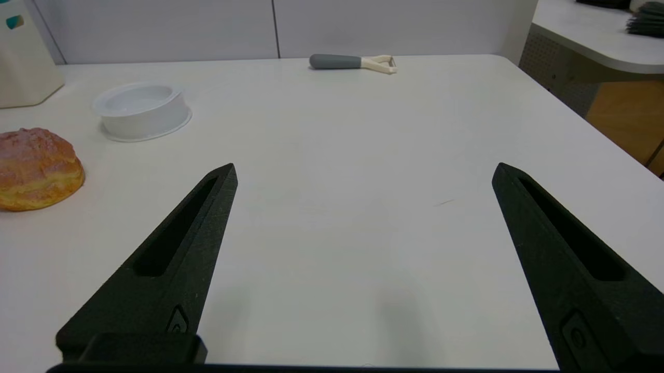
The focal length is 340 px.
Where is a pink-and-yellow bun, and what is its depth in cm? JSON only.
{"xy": [36, 168], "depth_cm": 28.0}
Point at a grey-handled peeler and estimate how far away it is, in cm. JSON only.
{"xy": [350, 62], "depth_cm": 55.7}
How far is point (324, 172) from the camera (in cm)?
34.0
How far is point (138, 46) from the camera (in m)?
0.614
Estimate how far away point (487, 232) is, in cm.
27.3
